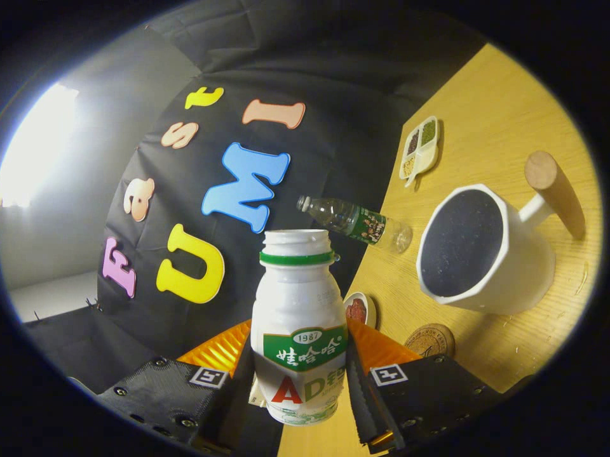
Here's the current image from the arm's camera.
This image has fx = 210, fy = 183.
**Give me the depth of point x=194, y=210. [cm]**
It's roughly 78.6 cm from the lens.

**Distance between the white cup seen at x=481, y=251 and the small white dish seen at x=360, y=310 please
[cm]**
Roughly 28.7 cm in a straight line.

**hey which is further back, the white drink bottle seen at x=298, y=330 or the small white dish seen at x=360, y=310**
Farther: the small white dish

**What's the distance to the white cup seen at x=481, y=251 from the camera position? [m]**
0.076 m or so.

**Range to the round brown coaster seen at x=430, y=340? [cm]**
15.2 cm, roughly.

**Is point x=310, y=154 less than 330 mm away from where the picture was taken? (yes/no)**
no

